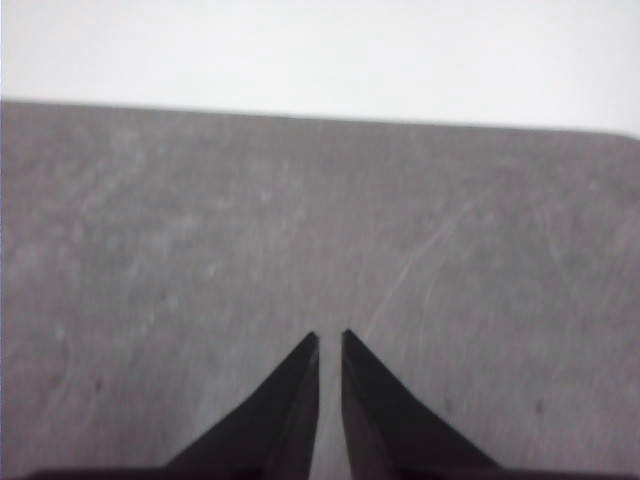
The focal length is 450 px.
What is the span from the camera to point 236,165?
0.52m

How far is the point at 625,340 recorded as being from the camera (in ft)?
1.02

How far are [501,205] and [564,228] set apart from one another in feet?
0.21

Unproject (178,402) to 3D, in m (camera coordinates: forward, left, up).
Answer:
(0.247, 0.081, -0.090)

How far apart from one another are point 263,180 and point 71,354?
273 millimetres

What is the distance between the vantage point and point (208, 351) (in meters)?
0.28

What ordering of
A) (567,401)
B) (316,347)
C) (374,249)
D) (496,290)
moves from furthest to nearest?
(374,249) > (496,290) > (567,401) > (316,347)

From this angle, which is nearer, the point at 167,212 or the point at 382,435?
the point at 382,435

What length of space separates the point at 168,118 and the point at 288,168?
23.8 cm

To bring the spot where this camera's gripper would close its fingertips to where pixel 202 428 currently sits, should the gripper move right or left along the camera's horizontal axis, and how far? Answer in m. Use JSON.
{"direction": "left", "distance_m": 0.066}

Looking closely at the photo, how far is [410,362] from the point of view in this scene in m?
0.28

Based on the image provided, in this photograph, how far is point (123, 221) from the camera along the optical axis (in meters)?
0.40

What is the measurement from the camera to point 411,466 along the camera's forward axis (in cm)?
6.6

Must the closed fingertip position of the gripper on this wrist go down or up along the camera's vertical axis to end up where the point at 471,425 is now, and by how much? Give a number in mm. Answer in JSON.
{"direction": "down", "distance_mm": 72}

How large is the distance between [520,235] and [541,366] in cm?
16.9

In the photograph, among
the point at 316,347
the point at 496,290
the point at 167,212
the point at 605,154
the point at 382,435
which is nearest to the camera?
the point at 382,435

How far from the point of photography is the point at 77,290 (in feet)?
1.05

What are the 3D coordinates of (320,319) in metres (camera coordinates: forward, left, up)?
(0.311, 0.005, -0.056)

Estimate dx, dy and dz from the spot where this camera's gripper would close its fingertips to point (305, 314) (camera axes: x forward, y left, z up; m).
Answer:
(0.191, 0.017, -0.023)

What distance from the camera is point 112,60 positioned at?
656 millimetres

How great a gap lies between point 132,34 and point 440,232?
52.0 centimetres

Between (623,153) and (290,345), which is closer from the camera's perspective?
(290,345)

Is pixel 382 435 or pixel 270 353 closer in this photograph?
pixel 382 435

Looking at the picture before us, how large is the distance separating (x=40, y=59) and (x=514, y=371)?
737 mm

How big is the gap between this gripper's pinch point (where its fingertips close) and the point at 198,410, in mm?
154

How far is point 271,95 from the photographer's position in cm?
68.1

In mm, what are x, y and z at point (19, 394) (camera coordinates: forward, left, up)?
(244, 167, -85)
